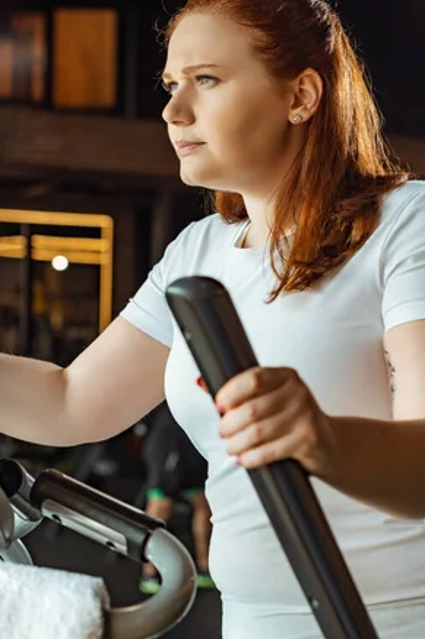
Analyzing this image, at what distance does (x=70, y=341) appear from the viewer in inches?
94.1

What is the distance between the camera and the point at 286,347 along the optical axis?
116 cm

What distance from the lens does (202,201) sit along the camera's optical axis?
227 centimetres

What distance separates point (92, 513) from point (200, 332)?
13.6 inches

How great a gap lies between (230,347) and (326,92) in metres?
0.60

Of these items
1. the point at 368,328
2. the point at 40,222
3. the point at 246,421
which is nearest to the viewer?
the point at 246,421

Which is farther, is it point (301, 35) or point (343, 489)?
point (301, 35)

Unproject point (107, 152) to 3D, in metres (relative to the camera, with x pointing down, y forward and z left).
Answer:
(-0.33, 2.43, 0.21)

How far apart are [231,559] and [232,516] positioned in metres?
0.04

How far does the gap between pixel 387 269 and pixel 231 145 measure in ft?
0.80

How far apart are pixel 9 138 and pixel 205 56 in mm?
1184

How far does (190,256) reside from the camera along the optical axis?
135 cm

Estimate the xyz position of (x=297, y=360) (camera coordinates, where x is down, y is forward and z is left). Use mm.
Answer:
(39, 1147, -80)

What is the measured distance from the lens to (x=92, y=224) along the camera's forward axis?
7.62 ft

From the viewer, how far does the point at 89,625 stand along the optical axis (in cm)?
93

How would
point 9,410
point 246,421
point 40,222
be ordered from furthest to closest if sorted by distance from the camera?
point 40,222 → point 9,410 → point 246,421

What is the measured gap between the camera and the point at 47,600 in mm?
945

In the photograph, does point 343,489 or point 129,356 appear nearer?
point 343,489

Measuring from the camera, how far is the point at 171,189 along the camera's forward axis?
7.62ft

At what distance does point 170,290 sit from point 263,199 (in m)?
0.54

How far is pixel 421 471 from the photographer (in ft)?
2.82

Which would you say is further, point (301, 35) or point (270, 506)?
point (301, 35)

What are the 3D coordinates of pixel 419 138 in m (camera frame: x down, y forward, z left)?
(-0.34, 2.28, -0.39)
